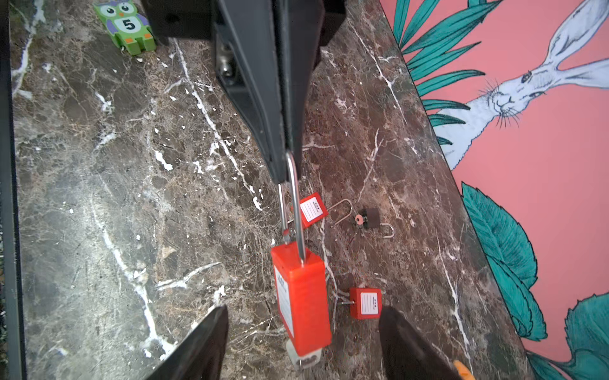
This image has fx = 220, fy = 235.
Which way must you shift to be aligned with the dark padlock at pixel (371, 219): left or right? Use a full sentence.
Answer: The side of the gripper that the dark padlock at pixel (371, 219) is on is the right.
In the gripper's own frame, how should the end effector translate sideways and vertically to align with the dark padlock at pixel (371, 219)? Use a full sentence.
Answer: The in-plane displacement from the gripper axis to the dark padlock at pixel (371, 219) amounts to 12.6 centimetres right and 11.7 centimetres down.
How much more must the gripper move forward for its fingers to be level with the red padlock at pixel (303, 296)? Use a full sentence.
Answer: Along the tool axis, the red padlock at pixel (303, 296) sits beyond the tool tip by 1.3 centimetres.
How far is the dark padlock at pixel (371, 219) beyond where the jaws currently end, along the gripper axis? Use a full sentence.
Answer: Along the gripper's pointing direction, the dark padlock at pixel (371, 219) lies ahead of the fingertips by 25.5 centimetres.
